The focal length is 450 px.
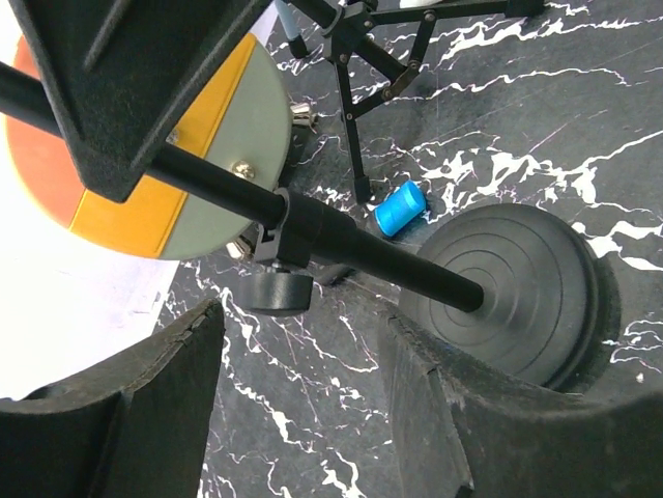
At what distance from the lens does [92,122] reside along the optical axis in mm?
108

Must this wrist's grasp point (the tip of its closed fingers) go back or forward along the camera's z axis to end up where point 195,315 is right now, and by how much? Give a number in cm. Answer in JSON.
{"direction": "back", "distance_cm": 2.9}

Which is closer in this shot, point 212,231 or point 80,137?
point 80,137

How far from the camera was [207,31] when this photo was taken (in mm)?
105

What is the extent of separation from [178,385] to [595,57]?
10.60 inches

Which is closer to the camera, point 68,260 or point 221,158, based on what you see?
point 221,158

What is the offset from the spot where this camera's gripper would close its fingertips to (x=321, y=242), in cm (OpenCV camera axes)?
(0.7, -2.1, 0.9)

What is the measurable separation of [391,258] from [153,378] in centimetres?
11.8

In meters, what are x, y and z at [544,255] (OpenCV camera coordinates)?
(0.101, 0.003, 0.218)

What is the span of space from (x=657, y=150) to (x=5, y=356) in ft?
2.314

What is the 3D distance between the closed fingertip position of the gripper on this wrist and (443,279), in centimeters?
8.5

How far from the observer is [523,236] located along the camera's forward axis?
0.749 ft

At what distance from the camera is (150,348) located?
0.313 ft

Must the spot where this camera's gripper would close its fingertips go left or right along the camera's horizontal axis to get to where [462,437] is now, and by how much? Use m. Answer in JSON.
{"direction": "right", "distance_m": 0.031}

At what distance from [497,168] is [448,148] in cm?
4.5

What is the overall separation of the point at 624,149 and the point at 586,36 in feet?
0.257

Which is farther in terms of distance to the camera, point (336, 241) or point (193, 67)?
point (336, 241)

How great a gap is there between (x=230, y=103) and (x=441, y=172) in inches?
7.91

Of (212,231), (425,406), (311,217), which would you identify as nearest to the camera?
(425,406)

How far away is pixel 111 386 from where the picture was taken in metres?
0.073

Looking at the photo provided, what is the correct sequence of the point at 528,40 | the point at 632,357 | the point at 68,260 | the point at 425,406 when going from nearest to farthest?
the point at 425,406, the point at 632,357, the point at 528,40, the point at 68,260

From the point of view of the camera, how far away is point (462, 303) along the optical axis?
22.2cm

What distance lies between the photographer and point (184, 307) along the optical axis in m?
0.571

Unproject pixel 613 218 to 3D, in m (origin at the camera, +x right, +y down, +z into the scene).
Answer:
(0.132, -0.014, 0.216)

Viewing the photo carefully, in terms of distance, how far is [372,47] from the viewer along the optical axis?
1.051 feet

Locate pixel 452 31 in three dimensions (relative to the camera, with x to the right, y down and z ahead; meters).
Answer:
(0.091, -0.164, 0.343)

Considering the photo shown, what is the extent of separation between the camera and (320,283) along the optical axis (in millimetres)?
361
